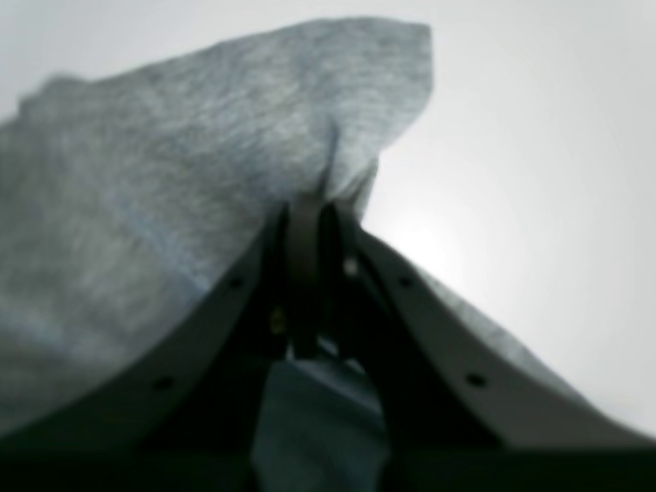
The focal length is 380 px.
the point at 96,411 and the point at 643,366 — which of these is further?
the point at 643,366

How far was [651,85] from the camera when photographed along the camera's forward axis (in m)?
0.110

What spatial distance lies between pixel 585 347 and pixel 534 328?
17 millimetres

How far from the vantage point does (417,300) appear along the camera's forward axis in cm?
7.8

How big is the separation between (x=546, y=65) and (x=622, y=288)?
7.3 cm

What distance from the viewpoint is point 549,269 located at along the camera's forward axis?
0.389 feet

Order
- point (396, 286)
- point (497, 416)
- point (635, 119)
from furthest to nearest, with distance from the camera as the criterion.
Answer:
point (635, 119) > point (396, 286) > point (497, 416)

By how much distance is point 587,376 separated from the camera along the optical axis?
12.1 cm

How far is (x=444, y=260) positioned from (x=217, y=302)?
75 mm

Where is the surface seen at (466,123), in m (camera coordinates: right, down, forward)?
(0.043, -0.038, 0.118)

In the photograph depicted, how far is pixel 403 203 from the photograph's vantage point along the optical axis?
0.121m

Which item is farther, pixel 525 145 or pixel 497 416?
pixel 525 145

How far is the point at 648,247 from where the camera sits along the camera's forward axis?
115 millimetres

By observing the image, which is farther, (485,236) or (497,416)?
(485,236)

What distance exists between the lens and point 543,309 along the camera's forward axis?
0.120 meters

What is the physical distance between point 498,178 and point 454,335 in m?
0.070

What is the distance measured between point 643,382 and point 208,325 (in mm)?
135

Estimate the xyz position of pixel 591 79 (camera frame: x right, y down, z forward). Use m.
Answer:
(0.079, -0.050, 0.112)

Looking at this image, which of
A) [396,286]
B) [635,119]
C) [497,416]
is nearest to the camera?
[497,416]

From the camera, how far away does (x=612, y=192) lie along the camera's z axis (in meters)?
0.115

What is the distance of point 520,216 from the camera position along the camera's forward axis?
0.119 m

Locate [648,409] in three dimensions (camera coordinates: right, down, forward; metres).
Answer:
(0.103, 0.052, 0.119)
